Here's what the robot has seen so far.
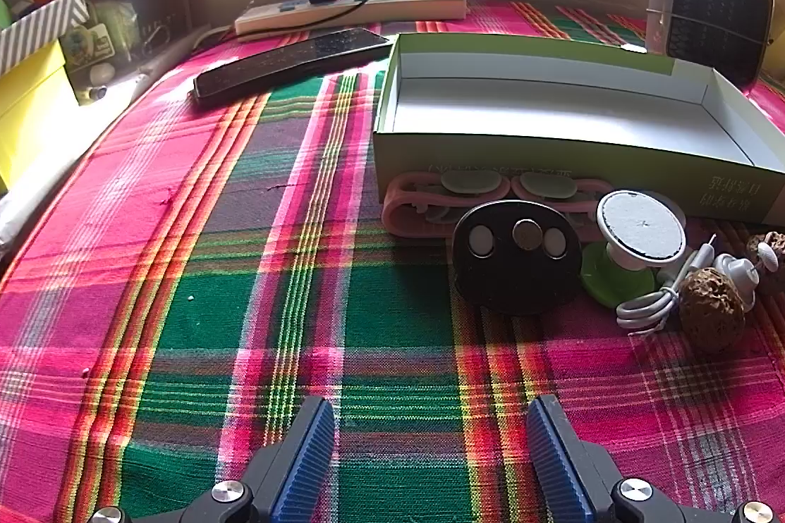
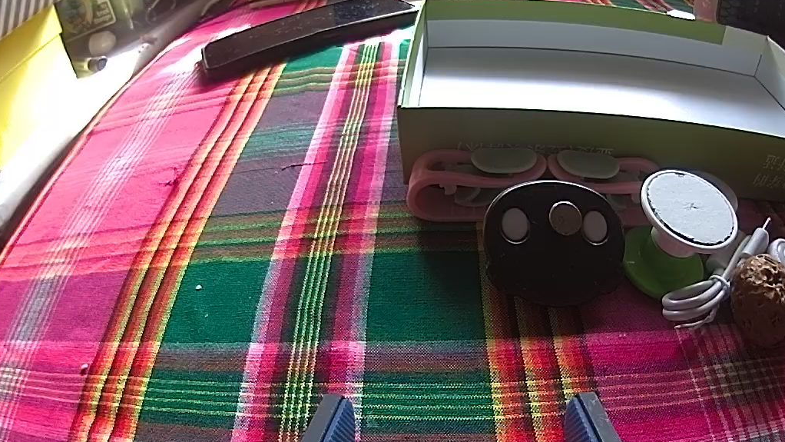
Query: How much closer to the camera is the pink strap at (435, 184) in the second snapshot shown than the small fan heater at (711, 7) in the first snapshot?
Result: 7.9 cm
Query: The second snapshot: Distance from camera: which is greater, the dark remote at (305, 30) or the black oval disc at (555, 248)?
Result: the dark remote
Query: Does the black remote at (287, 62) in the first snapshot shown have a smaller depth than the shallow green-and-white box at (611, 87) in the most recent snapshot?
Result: no
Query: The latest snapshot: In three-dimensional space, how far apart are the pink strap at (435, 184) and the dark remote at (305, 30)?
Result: about 21.5 cm
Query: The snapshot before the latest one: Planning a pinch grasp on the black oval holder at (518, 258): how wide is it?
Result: about 4.5 cm
